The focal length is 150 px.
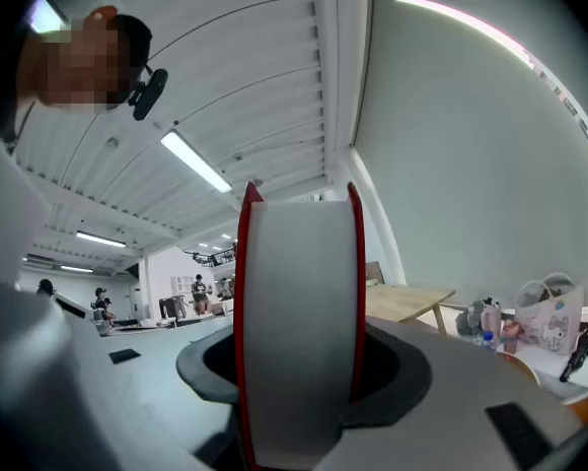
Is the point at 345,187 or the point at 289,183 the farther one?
the point at 289,183

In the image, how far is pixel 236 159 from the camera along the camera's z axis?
202.1 cm

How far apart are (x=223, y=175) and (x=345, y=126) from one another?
1869 millimetres

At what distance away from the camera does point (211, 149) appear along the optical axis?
67.59 inches

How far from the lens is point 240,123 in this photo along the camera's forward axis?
1.513 m

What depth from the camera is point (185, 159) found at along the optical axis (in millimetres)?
1370

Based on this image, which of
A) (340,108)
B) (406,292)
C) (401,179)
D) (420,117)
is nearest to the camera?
(420,117)

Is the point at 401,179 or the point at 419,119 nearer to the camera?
the point at 419,119

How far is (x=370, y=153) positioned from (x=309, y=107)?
2.989 ft

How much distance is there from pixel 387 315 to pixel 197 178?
110.09 inches

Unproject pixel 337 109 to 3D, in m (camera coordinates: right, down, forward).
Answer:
(0.467, -1.422, 1.415)

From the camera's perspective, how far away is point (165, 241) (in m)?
3.415

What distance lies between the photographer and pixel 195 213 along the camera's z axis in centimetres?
299.6

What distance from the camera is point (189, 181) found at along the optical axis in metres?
2.104

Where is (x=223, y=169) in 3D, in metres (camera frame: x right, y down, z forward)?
(-1.055, -0.992, 2.107)

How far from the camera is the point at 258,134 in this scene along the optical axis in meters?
1.735

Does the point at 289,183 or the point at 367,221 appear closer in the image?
the point at 367,221

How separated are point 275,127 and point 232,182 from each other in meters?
1.183

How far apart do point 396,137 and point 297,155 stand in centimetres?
158.2

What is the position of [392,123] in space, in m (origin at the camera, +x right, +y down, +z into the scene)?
(0.806, -0.937, 0.974)

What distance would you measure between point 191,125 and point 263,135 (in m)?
0.866

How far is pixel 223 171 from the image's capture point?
7.044ft

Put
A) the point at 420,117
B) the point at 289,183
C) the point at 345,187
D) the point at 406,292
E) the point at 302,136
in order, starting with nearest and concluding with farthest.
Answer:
the point at 420,117 < the point at 406,292 < the point at 302,136 < the point at 345,187 < the point at 289,183
